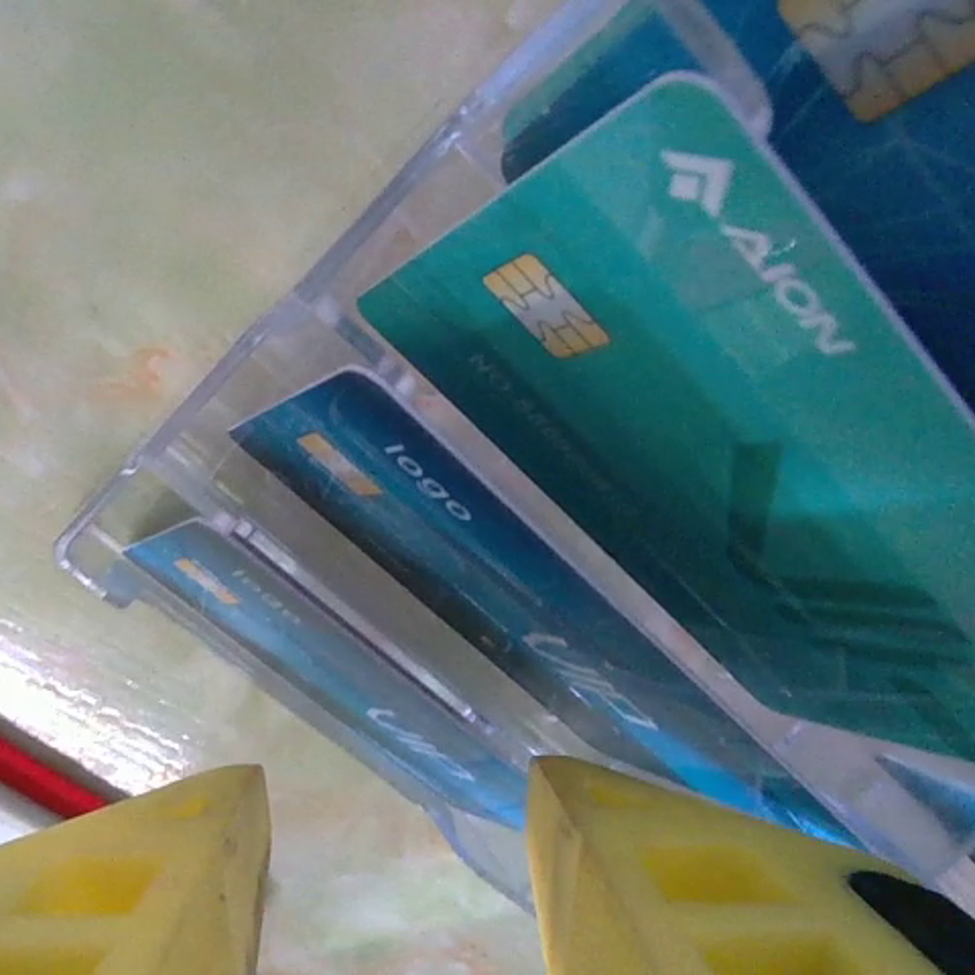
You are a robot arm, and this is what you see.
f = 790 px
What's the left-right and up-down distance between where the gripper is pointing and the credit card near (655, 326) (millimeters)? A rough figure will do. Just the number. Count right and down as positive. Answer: (21, -57)
